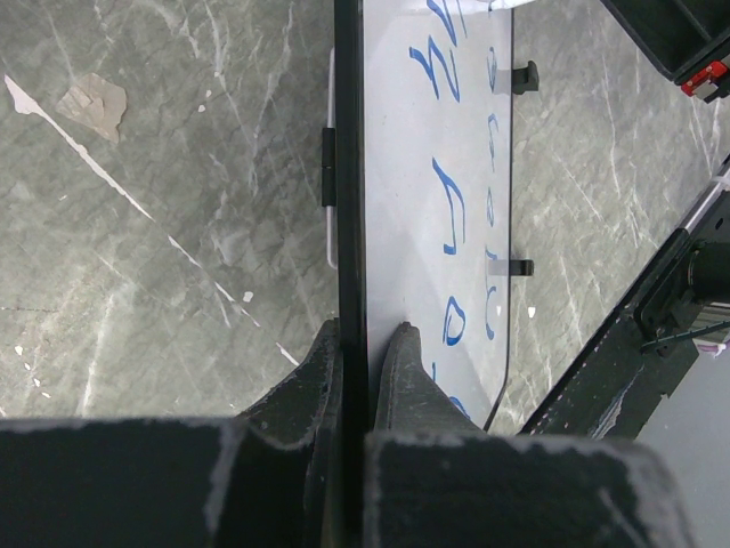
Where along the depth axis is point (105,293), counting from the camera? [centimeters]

29.7 cm

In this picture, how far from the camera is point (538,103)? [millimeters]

415 mm

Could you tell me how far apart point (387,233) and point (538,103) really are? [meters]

0.344 m

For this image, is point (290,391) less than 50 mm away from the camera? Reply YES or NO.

NO

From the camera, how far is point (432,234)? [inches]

6.8 in

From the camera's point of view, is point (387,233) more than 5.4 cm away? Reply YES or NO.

YES

